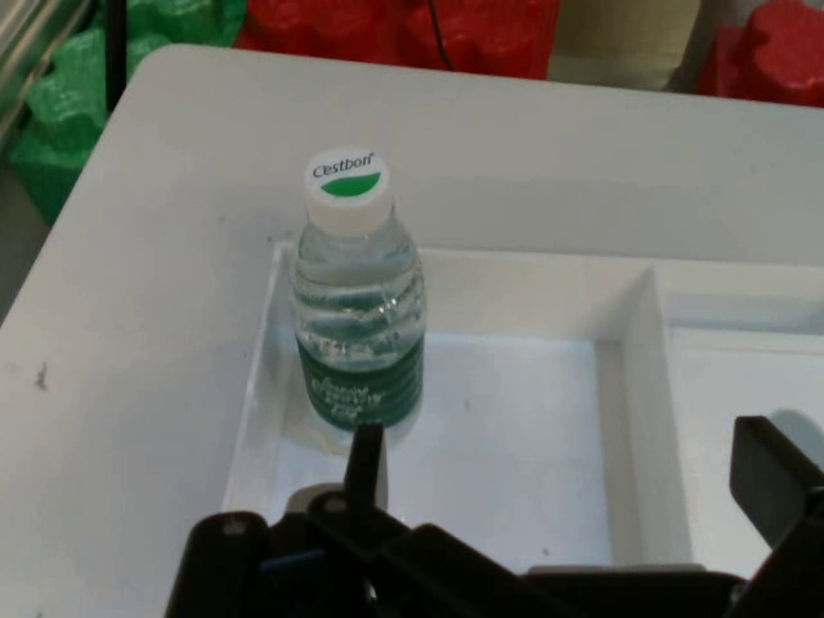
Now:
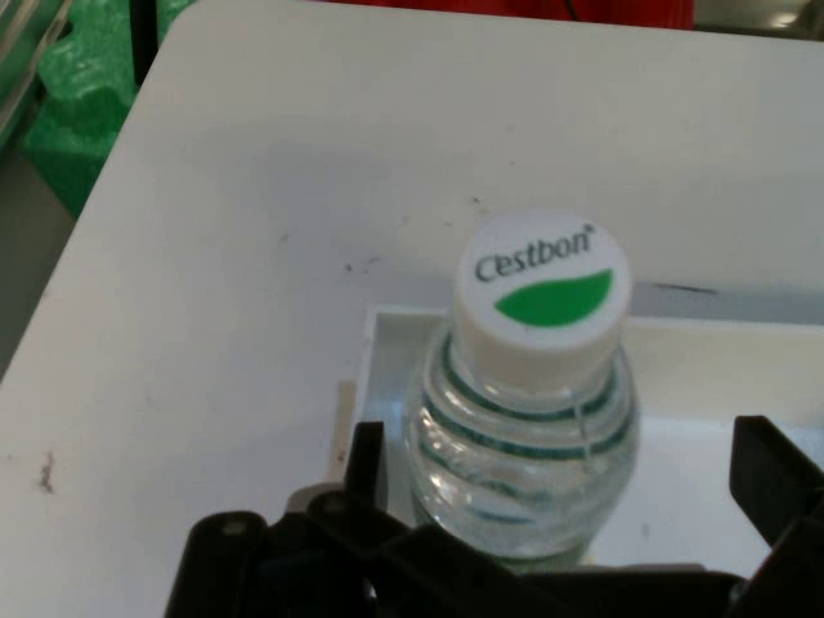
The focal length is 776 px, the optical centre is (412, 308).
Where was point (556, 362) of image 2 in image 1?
[352, 216]
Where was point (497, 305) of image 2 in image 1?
[323, 188]
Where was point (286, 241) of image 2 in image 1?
[224, 221]
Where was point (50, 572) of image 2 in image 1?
[44, 441]
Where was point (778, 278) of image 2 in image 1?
[572, 248]
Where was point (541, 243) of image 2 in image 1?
[347, 160]
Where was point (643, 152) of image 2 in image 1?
[487, 164]
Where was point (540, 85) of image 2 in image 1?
[416, 116]
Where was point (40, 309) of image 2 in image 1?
[36, 266]
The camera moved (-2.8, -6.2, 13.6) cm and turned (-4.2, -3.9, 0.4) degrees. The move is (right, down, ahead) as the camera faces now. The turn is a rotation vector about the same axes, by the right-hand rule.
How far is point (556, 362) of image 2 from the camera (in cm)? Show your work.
In image 1: (352, 216)
Lens distortion: small
Corrected for the turn = (352, 216) rotated by (4.2, 3.9, -0.4) degrees = (404, 158)
Shift in y = 158 - 362 = -204 px
Pixels from centre = 158 - 308 = -150 px
Depth = (focal length · move down - pixels from centre · move ahead) / shift = (776 · (-6.2) - (-150) · 13.6) / (-204) = (-4811.2 - (-2040)) / (-204) = -2771.2 / (-204) = 13.6 cm
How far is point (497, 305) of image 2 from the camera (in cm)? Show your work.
In image 1: (323, 188)
Lens distortion: small
Corrected for the turn = (323, 188) rotated by (4.2, 3.9, -0.4) degrees = (374, 130)
Shift in y = 130 - 305 = -175 px
Pixels from centre = 130 - 308 = -178 px
Depth = (focal length · move down - pixels from centre · move ahead) / shift = (776 · (-6.2) - (-178) · 13.6) / (-175) = (-4811.2 - (-2420.8)) / (-175) = -2390.4 / (-175) = 13.7 cm
